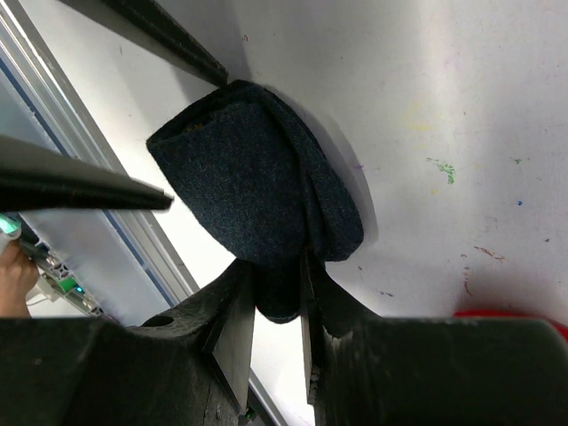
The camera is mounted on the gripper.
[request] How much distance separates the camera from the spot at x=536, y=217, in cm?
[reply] 9.5cm
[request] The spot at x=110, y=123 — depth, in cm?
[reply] 21.5cm
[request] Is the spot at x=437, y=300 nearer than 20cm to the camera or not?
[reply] yes
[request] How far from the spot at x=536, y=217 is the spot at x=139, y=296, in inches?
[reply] 17.1in
